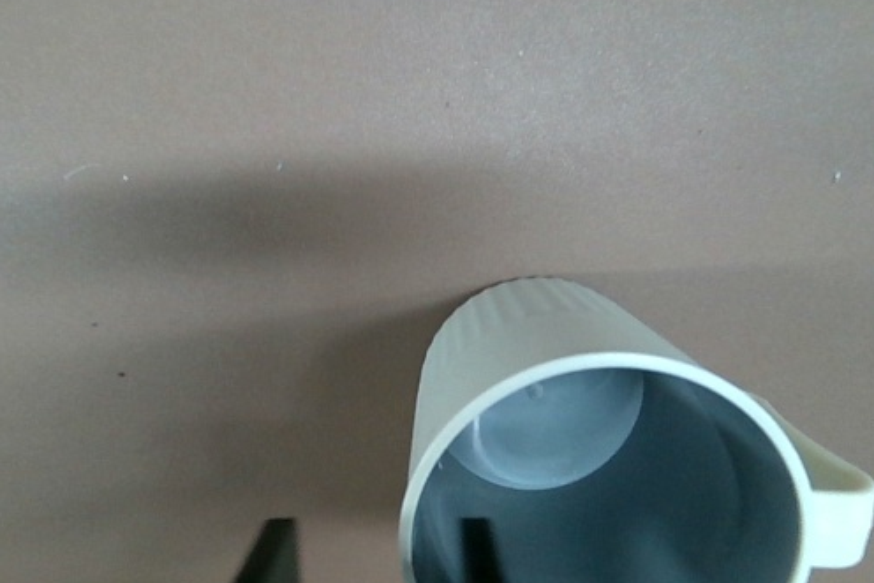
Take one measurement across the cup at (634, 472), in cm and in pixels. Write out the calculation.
Real span ≈ 9.3 cm
Edges: (409, 474), (860, 471)
Apparent span = √((860 − 409)² + (474 − 471)²) = 451 px
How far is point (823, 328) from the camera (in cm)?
22.5
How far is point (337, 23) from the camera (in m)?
0.204
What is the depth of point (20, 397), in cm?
23.4
